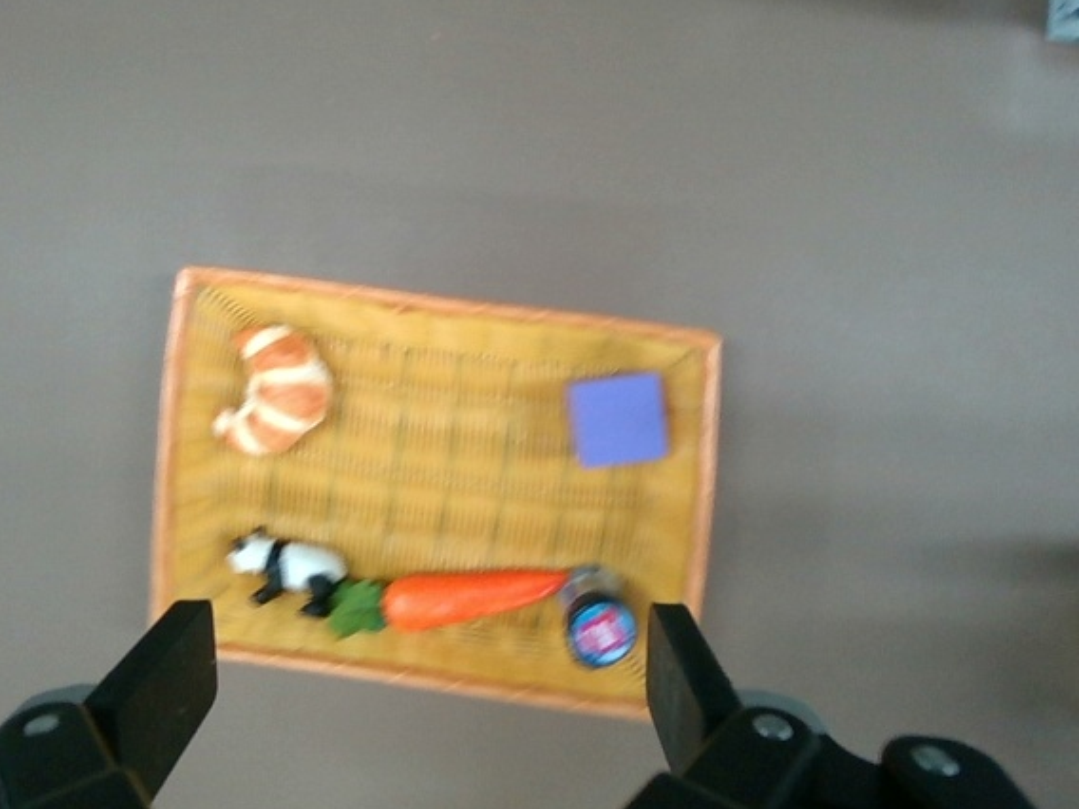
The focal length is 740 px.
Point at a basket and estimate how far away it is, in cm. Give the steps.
Position in the image: (439, 464)
Opposite edges: (158, 458), (706, 528)
Apparent size = sqrt((706 - 158)^2 + (528 - 458)^2) = 552 px
Actual size ≈ 40.0 cm
Distance from the camera = focal length * actual size / apparent size = 740 * 40.0 / 552 = 53.6 cm
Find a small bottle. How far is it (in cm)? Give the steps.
Position in the image: (599, 625)
Opposite edges: (567, 623), (628, 607)
Apparent size = sqrt((628 - 567)^2 + (623 - 607)^2) = 63 px
Actual size ≈ 4.3 cm
Distance from the camera = focal length * actual size / apparent size = 740 * 4.3 / 63 = 50.5 cm
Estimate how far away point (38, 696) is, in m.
0.608
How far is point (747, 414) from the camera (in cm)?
58.8
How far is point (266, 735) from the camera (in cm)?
60.4
